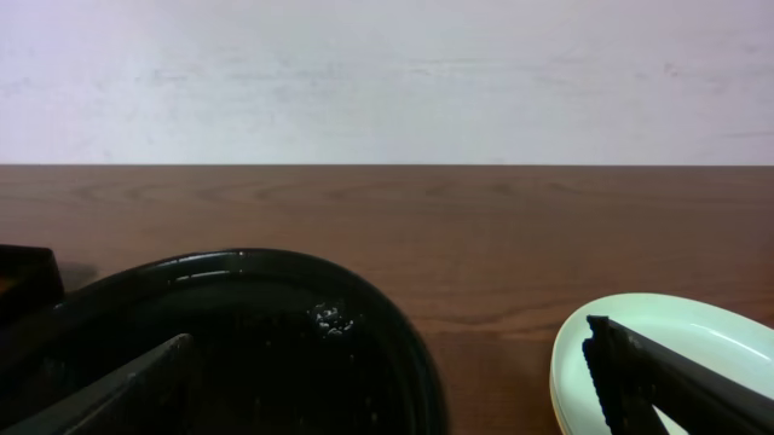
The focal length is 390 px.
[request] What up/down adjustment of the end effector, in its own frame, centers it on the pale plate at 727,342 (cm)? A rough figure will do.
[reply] The TCP, moving up or down in the gripper's frame to center on the pale plate at 727,342, needs to go 13cm down.
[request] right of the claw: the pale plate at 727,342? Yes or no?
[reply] yes
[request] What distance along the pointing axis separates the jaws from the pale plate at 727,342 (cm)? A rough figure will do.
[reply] The forward distance from the fingertips along the tool axis to the pale plate at 727,342 is 14cm.
